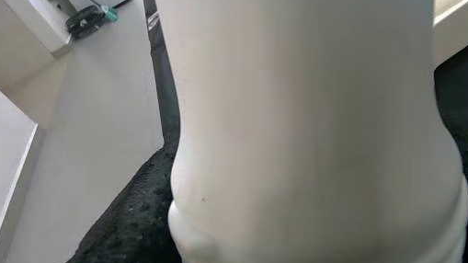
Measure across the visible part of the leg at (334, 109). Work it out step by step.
Physical span: about 4.4 cm
Opposite edges: (181, 126), (435, 98)
Span in the image = sqrt((435 - 181)^2 + (126 - 98)^2) = 256 px
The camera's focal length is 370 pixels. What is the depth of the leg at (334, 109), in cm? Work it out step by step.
Depth = focal length * physical span / span in the image = 370 * 4.4 / 256 = 6.4 cm
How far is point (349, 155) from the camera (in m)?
0.06
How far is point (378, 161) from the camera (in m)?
0.06
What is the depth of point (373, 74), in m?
0.06
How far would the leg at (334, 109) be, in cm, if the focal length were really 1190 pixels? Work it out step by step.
Depth = focal length * physical span / span in the image = 1190 * 4.4 / 256 = 20.5 cm
